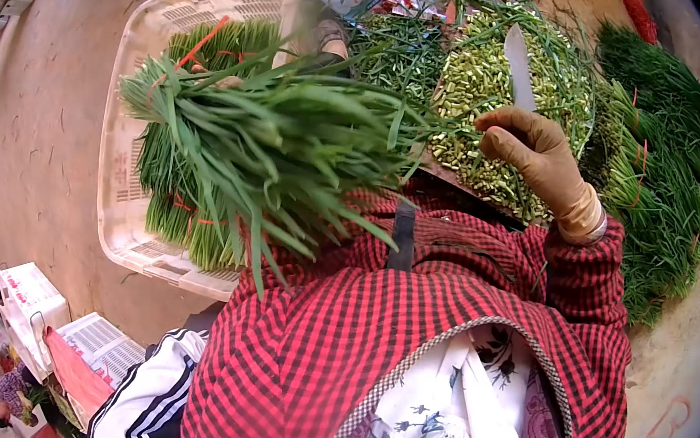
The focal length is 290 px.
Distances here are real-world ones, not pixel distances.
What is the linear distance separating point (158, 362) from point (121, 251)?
34.5 centimetres

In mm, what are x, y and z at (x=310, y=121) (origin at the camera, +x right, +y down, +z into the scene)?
(-31, -79, 220)

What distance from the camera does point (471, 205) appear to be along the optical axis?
569 millimetres

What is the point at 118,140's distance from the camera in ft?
1.72

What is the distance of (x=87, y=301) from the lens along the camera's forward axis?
106.7 centimetres

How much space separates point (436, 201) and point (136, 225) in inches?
30.64

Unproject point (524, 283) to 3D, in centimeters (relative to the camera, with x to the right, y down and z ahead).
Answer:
(23.7, 8.3, 32.2)

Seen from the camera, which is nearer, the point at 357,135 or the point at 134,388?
the point at 357,135

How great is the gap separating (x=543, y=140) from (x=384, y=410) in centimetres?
26.0

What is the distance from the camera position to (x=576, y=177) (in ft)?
0.67

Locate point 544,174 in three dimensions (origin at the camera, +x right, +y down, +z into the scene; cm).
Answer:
(18.1, -4.1, 21.6)

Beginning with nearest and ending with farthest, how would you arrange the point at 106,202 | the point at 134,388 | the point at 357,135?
1. the point at 357,135
2. the point at 134,388
3. the point at 106,202

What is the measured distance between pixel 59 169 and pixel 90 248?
562 millimetres

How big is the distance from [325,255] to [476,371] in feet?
0.94

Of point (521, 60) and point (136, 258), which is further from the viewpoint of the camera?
point (136, 258)

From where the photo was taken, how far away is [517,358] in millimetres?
192

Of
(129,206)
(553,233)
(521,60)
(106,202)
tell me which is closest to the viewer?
(553,233)

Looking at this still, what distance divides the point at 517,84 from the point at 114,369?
1.56 metres

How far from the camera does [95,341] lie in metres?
0.84

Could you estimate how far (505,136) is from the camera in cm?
23.4

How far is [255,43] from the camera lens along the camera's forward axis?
22.82 inches

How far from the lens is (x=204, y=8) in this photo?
0.49m

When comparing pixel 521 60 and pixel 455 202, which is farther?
pixel 455 202
